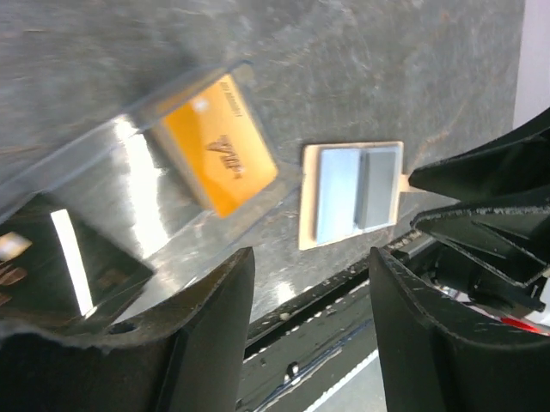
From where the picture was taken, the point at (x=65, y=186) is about 240 millimetres away.
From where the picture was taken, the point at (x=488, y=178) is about 244 millimetres away.
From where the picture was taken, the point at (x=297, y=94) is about 329 millimetres away.
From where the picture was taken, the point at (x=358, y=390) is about 490 millimetres away.
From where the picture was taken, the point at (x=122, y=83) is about 246 millimetres away.
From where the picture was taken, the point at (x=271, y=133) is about 322 millimetres away.
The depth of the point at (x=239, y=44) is 287 millimetres.
